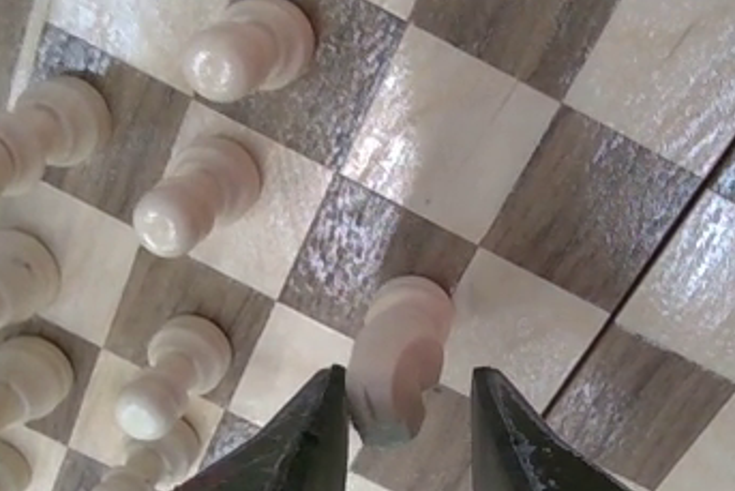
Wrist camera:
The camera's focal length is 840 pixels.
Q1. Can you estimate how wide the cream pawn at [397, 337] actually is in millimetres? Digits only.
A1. 16

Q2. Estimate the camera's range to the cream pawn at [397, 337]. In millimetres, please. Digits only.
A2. 140

